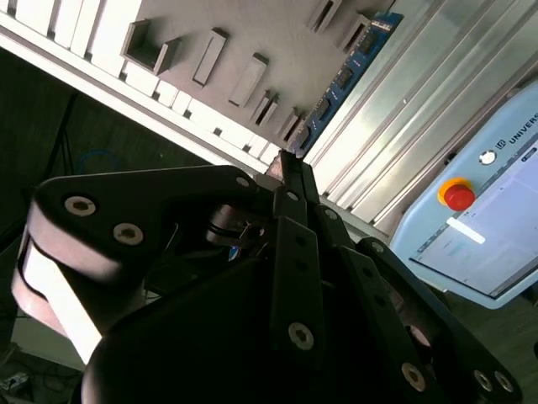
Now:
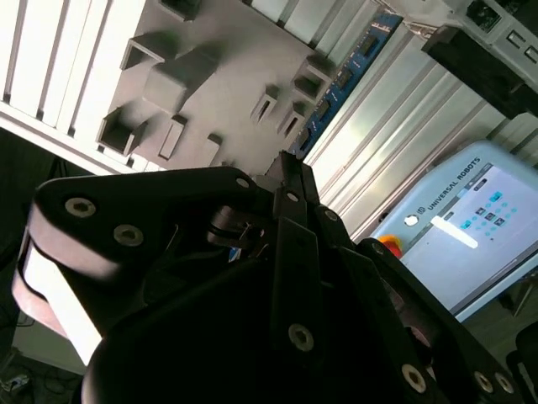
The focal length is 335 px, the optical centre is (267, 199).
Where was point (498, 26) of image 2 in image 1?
out of view
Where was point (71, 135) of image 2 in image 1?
[88, 60]
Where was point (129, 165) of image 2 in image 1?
[155, 98]
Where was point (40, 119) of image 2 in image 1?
[52, 39]
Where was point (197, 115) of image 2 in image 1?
[241, 30]
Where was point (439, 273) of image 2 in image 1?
[509, 226]
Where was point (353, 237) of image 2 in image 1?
[410, 187]
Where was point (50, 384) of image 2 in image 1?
[49, 382]
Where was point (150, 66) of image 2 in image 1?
out of view
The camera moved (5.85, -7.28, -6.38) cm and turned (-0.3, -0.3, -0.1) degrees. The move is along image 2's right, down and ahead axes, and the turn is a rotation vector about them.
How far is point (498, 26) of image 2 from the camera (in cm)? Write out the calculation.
In image 1: out of view, so can't triangulate
Estimated depth: about 18.6 cm
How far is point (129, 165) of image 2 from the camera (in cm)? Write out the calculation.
In image 1: (155, 98)
Lens distortion: small
Without the rotation = (155, 98) rotated by (0.3, 0.3, 0.1) degrees = (157, 96)
Shift in y = 96 - 165 = -69 px
Pixels from centre = 96 - 199 = -103 px
Depth = (focal length * move down - pixels from centre * move ahead) / shift = (335 * (-7.28) - (-103) * (-6.38)) / (-69) = (-2438.8 - 657.14) / (-69) = -3095.94 / (-69) = 44.9 cm
